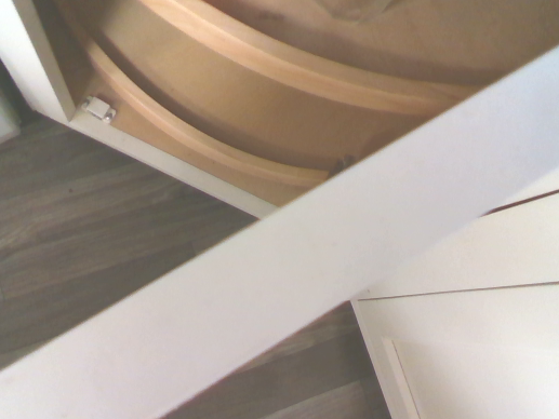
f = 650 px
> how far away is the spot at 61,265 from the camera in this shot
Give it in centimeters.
Depth: 90.1 centimeters.
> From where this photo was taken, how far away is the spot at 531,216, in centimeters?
Around 44.8 centimeters.
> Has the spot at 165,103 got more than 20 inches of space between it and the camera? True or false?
true
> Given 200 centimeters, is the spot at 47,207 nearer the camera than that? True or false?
true
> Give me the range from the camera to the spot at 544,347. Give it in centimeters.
Close to 49.1 centimeters.
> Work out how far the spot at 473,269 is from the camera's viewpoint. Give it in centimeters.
Roughly 54.7 centimeters.
